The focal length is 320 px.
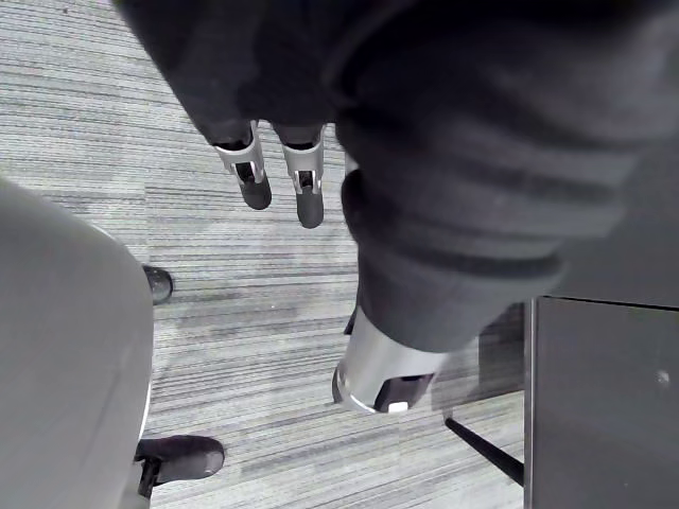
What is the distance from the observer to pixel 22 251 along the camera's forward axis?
0.300 feet

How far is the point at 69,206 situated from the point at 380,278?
599mm

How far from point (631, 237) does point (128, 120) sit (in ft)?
2.413

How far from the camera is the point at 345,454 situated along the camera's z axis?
0.692 meters

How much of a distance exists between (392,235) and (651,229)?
18.65 inches

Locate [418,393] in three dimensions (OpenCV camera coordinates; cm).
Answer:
(2.5, 4.4, 11.3)

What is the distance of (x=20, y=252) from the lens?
91mm

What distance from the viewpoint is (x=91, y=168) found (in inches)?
19.49

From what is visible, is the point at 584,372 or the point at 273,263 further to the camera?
the point at 273,263

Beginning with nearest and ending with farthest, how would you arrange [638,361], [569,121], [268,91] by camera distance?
[569,121], [268,91], [638,361]

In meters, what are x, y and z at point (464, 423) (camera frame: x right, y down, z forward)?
(0.287, 0.385, 0.803)

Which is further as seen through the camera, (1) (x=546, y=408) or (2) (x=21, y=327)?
(1) (x=546, y=408)

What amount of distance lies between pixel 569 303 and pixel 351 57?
1.772 feet

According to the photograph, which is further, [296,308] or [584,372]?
[296,308]

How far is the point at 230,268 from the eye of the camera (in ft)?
1.906

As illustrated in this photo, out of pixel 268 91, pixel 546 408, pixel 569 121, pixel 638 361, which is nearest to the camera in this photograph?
pixel 569 121

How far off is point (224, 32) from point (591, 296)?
0.539 metres

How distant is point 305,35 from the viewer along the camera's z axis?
63 millimetres

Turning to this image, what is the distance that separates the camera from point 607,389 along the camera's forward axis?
1.449 feet

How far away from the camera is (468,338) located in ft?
0.298

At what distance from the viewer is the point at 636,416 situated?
0.412m

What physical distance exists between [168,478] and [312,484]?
27.8 centimetres

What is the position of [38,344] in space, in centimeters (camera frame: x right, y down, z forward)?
(-8.3, 2.0, 8.7)
